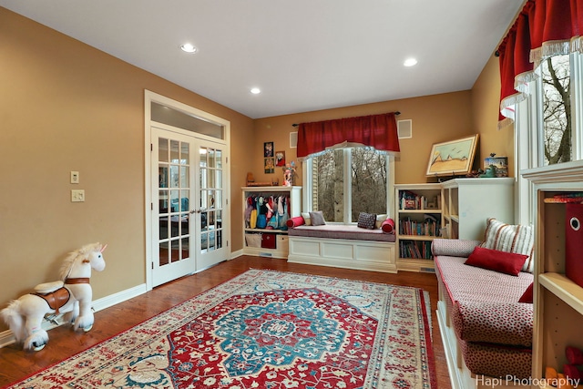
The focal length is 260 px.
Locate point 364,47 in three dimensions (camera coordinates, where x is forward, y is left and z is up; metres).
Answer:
(2.64, -0.74, 1.48)

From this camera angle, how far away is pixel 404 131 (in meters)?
4.15

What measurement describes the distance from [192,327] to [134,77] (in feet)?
8.90

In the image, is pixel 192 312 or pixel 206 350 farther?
pixel 192 312

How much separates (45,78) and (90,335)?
2.18 m

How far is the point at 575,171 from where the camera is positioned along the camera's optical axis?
0.74m

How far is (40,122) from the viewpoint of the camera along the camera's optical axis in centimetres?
221

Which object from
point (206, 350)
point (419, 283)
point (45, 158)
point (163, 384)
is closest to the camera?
point (163, 384)

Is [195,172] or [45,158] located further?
[195,172]

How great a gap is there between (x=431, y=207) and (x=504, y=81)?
6.72 ft

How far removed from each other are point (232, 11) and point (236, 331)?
2.58 m

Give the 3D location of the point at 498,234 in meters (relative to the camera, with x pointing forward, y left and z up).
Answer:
(2.23, -1.76, -0.34)

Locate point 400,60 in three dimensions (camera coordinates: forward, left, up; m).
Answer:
(2.91, -1.21, 1.48)

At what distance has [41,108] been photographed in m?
2.22

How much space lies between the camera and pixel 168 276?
3355mm

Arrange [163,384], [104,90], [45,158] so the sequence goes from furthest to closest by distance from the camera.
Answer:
1. [104,90]
2. [45,158]
3. [163,384]

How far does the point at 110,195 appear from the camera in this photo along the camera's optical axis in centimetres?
273

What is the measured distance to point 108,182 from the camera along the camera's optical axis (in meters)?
2.71

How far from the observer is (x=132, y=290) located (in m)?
2.91

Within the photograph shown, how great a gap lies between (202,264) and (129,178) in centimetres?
165

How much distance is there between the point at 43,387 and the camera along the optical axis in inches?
60.1

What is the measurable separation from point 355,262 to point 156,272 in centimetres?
270

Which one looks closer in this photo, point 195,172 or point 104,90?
point 104,90
